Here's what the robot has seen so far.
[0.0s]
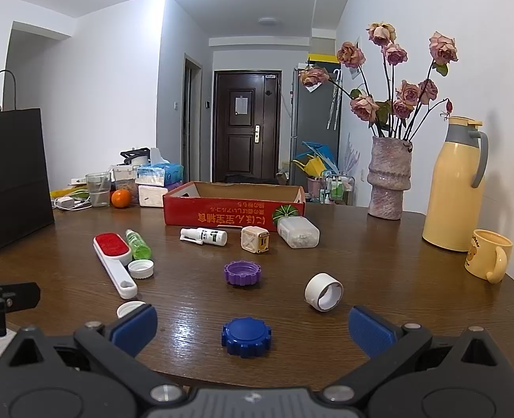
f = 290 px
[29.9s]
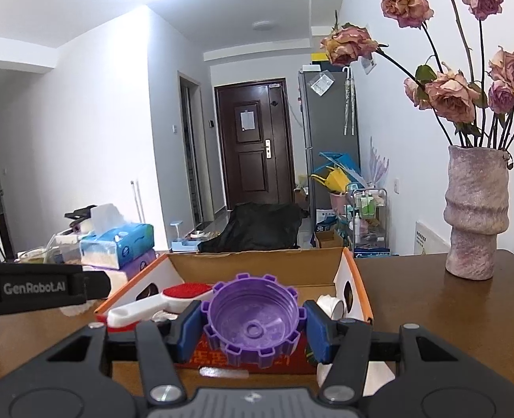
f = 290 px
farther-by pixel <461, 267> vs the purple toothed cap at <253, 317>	30.6 cm
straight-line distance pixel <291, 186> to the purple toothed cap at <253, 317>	481.8 cm
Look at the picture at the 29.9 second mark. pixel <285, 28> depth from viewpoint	363.8 cm
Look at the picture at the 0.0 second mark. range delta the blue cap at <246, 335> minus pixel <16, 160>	-26.8 cm
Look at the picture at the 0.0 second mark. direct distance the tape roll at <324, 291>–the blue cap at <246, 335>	11.8 cm
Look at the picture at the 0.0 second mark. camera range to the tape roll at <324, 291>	35.0 cm
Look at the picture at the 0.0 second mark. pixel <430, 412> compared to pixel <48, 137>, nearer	Pixel <430, 412>
